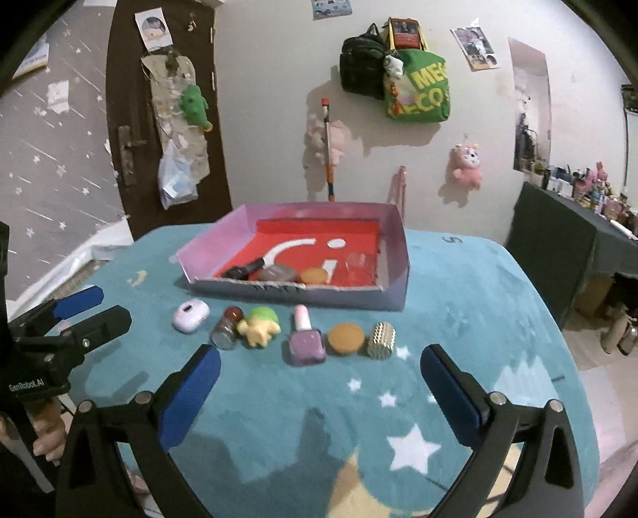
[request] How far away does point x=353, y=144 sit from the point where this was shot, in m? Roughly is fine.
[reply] 1.16
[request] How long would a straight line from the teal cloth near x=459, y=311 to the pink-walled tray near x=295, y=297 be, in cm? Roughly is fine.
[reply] 21
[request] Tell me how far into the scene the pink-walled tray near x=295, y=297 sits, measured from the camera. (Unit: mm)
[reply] 301
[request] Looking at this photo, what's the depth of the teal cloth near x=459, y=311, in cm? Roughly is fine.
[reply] 27
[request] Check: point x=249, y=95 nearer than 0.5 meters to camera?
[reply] No
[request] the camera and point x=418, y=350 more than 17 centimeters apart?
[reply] Yes
